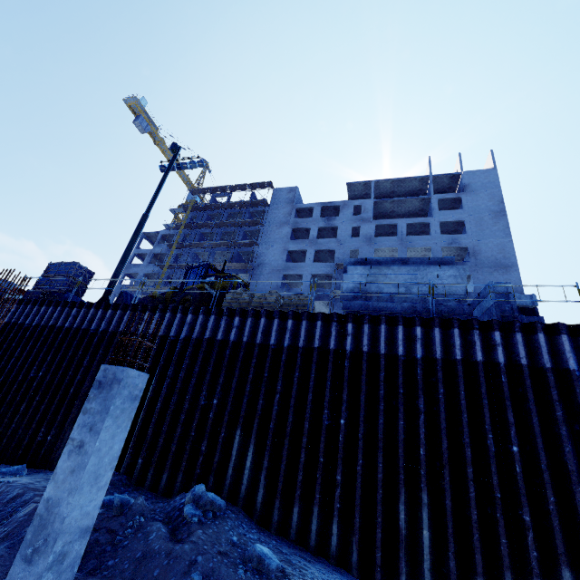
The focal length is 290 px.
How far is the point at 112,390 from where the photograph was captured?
515cm

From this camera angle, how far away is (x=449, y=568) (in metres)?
6.14

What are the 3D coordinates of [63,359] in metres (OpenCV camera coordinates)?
(-9.21, 2.82, 11.81)

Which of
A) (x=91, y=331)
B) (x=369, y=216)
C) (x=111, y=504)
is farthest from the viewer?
(x=369, y=216)

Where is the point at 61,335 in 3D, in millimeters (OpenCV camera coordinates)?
(-9715, 1943, 12312)

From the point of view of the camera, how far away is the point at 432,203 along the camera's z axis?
3938 centimetres

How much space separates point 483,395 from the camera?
7.42 metres

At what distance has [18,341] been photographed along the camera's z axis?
12.9 metres

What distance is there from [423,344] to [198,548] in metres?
7.11

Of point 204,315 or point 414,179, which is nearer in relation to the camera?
point 204,315

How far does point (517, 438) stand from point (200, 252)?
45.3m

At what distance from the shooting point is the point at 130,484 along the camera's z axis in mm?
8562

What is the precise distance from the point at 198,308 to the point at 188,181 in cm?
6970

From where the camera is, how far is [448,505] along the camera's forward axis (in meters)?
6.61

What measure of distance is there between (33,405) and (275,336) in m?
9.74

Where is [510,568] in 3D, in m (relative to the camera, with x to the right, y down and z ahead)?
(4.51, 5.69, 5.92)

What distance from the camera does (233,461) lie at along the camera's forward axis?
822 cm

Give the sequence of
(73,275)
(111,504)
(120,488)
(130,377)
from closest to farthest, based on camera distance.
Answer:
(130,377) → (111,504) → (120,488) → (73,275)

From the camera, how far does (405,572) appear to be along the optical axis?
6.29m

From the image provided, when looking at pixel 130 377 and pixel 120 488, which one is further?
pixel 120 488

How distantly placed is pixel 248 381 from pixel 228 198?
46.1 metres

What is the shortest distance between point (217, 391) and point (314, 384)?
317 cm

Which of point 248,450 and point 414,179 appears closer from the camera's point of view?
point 248,450
